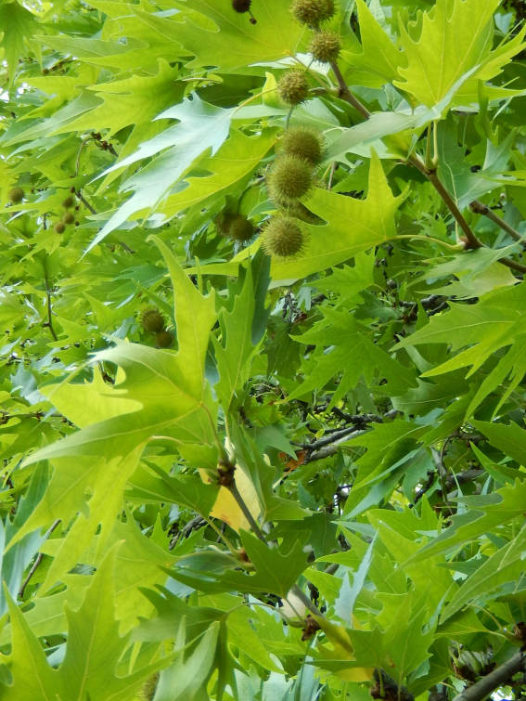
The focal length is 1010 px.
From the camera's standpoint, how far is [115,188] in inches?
134

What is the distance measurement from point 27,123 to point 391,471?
5.48 feet

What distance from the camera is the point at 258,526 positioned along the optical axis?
1.53 metres

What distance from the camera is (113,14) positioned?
193 centimetres

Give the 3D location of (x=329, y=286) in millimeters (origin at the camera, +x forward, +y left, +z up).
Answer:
(2103, -139, 134)

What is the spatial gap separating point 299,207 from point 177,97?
0.46 metres

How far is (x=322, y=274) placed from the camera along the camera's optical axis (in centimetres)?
257

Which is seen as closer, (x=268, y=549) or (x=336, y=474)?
(x=268, y=549)

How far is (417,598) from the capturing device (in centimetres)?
158

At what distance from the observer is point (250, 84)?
169 centimetres

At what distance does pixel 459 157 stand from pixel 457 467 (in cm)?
126

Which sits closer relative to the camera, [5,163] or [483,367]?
[483,367]

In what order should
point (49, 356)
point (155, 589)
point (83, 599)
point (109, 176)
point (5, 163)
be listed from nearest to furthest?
point (83, 599) → point (155, 589) → point (109, 176) → point (49, 356) → point (5, 163)

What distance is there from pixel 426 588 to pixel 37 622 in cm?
58

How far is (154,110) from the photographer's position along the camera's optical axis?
6.05ft

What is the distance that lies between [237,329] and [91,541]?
375mm

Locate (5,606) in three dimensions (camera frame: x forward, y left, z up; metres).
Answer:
(1.50, 0.38, -0.37)

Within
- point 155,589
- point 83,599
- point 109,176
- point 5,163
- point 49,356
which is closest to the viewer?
point 83,599

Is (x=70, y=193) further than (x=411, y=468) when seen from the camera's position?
Yes

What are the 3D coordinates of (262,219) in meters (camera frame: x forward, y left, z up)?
(2.21, 0.00, 0.29)

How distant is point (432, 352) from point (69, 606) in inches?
46.8

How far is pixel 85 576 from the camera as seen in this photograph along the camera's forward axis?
1448 mm

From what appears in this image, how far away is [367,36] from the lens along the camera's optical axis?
1412 mm
